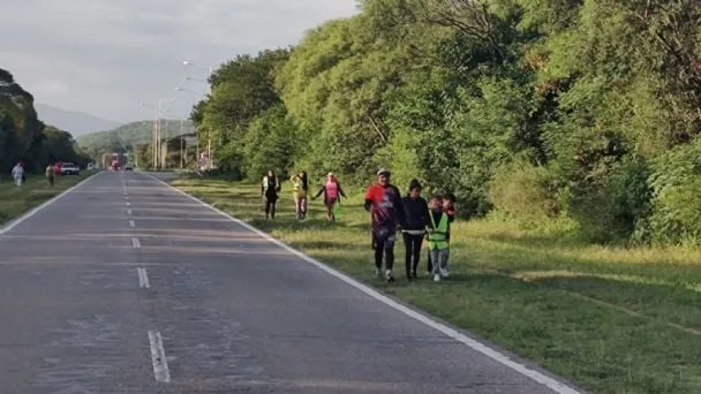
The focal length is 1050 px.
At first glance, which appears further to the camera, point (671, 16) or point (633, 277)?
point (671, 16)

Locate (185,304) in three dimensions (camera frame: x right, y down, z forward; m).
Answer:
(-2.08, 1.36, 13.28)

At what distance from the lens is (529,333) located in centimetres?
1145

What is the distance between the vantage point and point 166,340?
1061 centimetres

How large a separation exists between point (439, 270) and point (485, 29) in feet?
68.9

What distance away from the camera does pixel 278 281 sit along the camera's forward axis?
16.1 metres

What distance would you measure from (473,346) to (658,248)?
12757 millimetres

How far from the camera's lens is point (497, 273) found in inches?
698

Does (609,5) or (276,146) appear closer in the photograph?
(609,5)

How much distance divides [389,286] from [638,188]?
9902mm

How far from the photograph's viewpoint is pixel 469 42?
3722 cm

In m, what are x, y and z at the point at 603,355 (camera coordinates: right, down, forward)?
(2.44, 1.53, 10.16)

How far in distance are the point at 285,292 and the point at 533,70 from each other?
1990 centimetres

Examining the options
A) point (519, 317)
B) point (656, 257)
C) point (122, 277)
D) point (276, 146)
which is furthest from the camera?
point (276, 146)

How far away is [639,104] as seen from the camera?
965 inches

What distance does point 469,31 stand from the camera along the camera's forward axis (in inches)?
1436

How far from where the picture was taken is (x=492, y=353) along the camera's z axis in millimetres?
10258

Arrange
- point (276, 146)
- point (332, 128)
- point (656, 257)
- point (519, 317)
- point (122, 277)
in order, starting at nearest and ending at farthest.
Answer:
1. point (519, 317)
2. point (122, 277)
3. point (656, 257)
4. point (332, 128)
5. point (276, 146)

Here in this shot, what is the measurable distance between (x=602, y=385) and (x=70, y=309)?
673 cm

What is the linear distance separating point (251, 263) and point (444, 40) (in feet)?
66.6

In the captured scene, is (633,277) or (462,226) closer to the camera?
(633,277)

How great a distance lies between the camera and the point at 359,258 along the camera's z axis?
20.0 meters

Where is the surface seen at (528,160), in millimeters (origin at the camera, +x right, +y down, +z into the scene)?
(5218, -1064, 30875)
